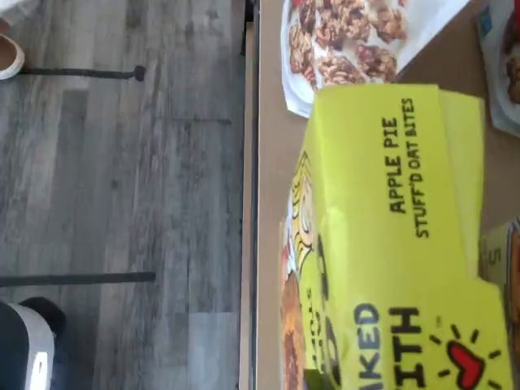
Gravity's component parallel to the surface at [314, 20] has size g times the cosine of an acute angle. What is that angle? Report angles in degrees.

12 degrees.

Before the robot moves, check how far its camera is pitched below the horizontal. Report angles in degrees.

71 degrees.

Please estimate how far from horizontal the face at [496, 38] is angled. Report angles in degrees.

86 degrees.

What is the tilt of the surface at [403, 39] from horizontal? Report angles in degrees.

88 degrees.

